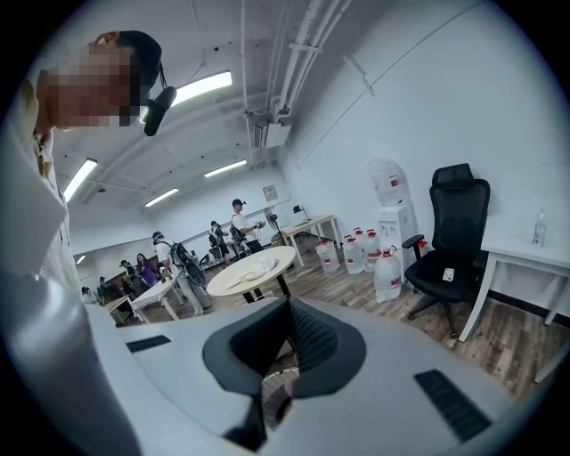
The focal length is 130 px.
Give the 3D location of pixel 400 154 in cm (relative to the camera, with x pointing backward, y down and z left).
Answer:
(-110.8, -84.5, -129.9)

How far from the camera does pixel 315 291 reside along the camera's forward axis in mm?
1929

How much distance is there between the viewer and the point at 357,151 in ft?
5.619

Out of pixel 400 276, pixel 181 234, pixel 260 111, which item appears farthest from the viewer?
pixel 181 234

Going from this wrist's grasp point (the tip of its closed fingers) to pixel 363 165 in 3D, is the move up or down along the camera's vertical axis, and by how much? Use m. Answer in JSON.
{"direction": "up", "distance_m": 1.011}

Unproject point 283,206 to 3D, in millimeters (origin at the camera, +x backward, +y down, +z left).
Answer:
(-6391, -1109, 94)

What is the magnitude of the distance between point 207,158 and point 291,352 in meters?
5.519

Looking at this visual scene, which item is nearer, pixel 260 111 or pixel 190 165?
pixel 260 111

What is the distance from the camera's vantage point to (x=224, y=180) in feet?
18.340

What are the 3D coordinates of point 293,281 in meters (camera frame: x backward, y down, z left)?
(-2.463, 1.021, -0.151)

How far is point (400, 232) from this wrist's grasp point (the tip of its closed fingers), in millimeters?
1593

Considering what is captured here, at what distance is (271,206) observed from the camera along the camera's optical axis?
20.436 ft

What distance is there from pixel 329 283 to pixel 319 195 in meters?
2.313

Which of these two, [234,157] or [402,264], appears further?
[234,157]

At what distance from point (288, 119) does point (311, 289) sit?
3880 mm

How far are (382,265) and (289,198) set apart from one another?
5.618 m

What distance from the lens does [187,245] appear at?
17.875 ft

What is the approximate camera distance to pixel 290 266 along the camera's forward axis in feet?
10.542

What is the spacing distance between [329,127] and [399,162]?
1473mm

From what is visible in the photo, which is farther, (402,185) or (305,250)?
(305,250)

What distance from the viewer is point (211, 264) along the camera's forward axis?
5791 millimetres

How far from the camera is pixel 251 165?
555.9 centimetres

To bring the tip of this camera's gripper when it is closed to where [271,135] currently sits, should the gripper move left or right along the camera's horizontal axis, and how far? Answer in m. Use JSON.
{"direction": "left", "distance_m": 0.384}

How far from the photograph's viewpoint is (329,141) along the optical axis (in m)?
2.196

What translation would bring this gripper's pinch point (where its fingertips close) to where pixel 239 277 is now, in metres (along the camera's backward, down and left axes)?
(-1.091, 0.412, 0.439)

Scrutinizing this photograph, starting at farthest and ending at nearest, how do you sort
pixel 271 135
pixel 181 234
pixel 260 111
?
1. pixel 181 234
2. pixel 271 135
3. pixel 260 111

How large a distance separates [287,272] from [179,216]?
556.8 cm
